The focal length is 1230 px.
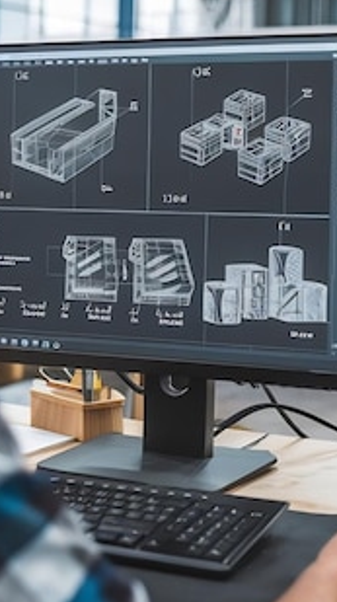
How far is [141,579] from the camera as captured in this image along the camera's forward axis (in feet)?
3.42

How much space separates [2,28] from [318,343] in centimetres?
1171

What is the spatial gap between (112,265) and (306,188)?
0.79 feet

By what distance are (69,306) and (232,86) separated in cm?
31

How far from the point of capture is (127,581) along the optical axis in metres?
0.67

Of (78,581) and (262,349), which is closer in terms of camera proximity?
(78,581)

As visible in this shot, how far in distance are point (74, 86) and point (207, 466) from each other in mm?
461

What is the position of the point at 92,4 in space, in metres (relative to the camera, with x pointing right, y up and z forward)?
(-0.92, 3.58, 14.70)

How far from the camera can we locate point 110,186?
1.39 metres

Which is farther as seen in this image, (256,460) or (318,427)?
(318,427)

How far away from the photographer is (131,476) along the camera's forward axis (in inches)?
53.6

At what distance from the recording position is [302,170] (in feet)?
4.31

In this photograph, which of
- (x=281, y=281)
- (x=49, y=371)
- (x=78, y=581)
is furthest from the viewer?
(x=49, y=371)

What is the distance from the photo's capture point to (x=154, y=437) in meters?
1.47

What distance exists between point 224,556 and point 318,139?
0.47 metres

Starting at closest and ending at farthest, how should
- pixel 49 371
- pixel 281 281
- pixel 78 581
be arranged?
pixel 78 581 < pixel 281 281 < pixel 49 371

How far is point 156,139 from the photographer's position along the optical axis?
137 centimetres

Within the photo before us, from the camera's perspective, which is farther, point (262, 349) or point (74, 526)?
point (262, 349)

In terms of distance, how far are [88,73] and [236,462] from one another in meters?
0.48

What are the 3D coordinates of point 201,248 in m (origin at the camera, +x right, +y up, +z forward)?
(0.04, 0.06, 1.36)

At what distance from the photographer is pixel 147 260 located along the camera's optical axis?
1.38 m

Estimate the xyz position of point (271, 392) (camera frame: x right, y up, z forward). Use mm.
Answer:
(150, -133, 1797)

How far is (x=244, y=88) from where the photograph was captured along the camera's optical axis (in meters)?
1.33
